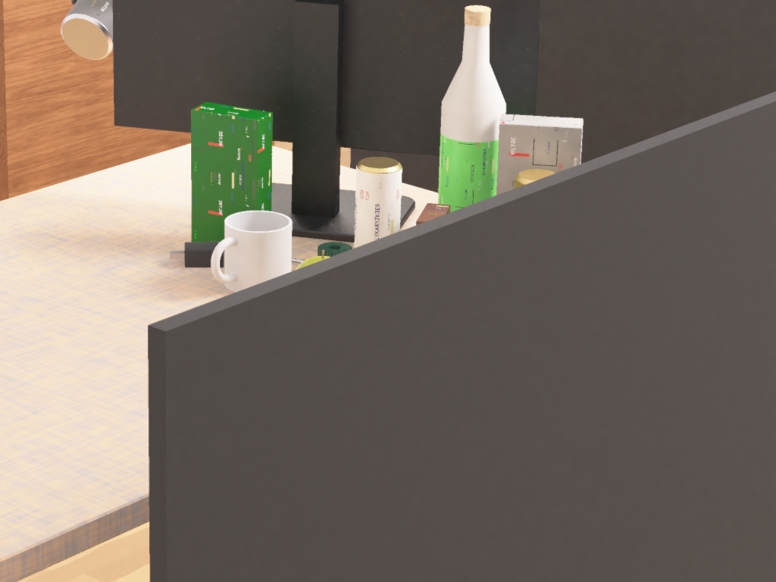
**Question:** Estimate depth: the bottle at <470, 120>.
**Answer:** ~2.90 m

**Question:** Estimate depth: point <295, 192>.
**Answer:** ~3.07 m

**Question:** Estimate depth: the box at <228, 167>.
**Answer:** ~2.93 m

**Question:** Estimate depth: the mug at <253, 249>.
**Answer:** ~2.82 m

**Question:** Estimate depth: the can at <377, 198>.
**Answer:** ~2.87 m

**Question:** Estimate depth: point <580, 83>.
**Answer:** ~3.36 m

